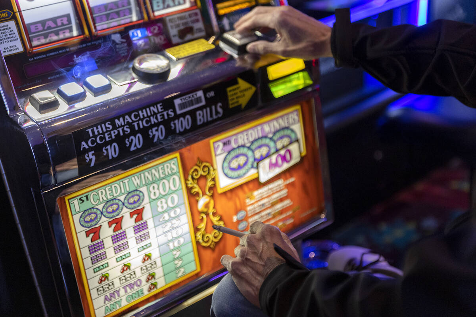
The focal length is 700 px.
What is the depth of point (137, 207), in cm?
122.2
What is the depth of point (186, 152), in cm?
124.9
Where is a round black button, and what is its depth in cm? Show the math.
Pixel: (151, 68)
Edges: (132, 65), (169, 71)
Size in pixels = sqrt((169 - 132)^2 + (71 - 65)^2) = 37 px
Real size ≈ 6.5 cm
Depth = focal length * real size / size in pixels = 700 * 6.5 / 37 = 123.0 cm
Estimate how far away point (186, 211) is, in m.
1.277
